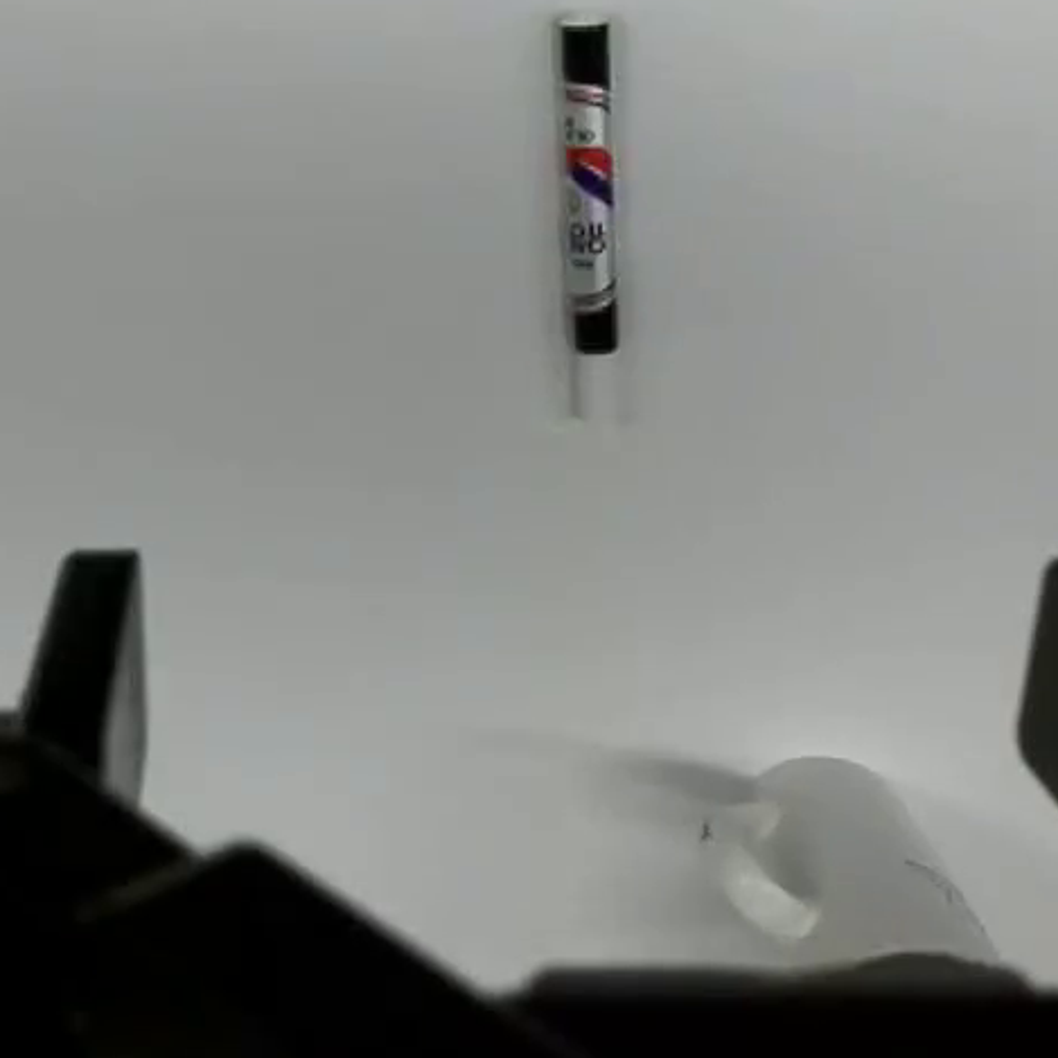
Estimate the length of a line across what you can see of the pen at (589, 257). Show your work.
True size: about 14.0 cm
Endpoints: (583, 16), (594, 415)
Size in pixels = sqrt((594 - 583)^2 + (415 - 16)^2) = 399 px
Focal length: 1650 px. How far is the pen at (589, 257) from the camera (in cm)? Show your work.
Distance = focal length * true size / size in pixels = 1650 * 14.0 / 399 = 57.9 cm
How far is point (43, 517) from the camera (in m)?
0.633
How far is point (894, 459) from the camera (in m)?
0.604
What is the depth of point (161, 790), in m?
0.673
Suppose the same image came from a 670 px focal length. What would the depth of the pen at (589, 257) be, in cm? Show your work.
Distance = focal length * true size / size in pixels = 670 * 14.0 / 399 = 23.5 cm
